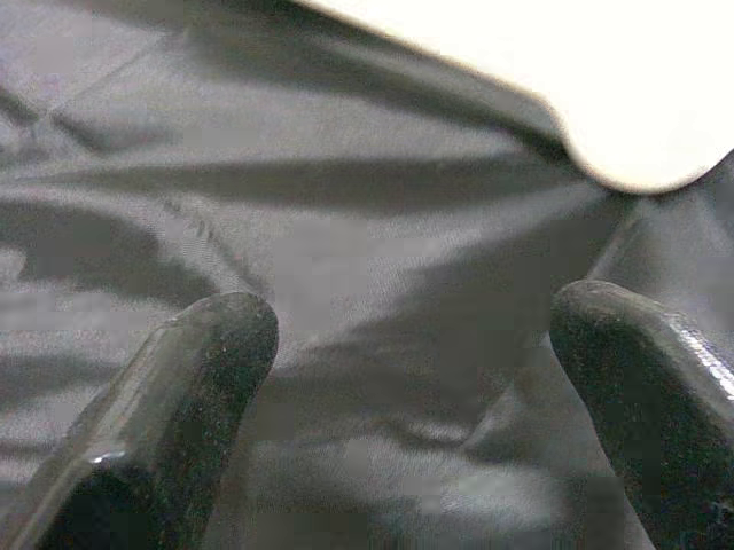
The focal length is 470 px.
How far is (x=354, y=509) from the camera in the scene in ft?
0.383

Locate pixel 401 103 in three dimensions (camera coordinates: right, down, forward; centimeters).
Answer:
(1.3, -7.0, 19.1)

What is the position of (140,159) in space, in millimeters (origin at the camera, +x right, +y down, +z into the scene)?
(-95, -48, 195)

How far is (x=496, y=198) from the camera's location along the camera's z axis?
163 mm

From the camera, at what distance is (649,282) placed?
14.9 cm

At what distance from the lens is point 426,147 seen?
178 millimetres

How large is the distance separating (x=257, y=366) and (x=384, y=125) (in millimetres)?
127

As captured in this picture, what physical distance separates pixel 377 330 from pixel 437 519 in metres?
0.054

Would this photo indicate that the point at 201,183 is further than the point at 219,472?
Yes

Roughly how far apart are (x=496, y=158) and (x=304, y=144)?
0.075 metres

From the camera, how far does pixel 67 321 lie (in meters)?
0.157

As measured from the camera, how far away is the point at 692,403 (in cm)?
6.1

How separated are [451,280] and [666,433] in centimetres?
8.7

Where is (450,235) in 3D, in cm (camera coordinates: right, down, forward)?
(2.7, -1.3, 15.8)

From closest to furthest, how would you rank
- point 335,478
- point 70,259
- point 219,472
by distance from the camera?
point 219,472 → point 335,478 → point 70,259

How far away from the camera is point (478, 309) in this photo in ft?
0.465

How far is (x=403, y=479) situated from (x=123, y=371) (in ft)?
0.259

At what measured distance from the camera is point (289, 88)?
0.207m

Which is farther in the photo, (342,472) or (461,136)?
(461,136)

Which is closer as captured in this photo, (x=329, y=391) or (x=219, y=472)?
(x=219, y=472)

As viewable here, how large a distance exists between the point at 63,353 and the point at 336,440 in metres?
0.094

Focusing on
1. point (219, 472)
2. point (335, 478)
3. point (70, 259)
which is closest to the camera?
point (219, 472)

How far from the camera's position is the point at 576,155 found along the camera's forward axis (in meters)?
0.168
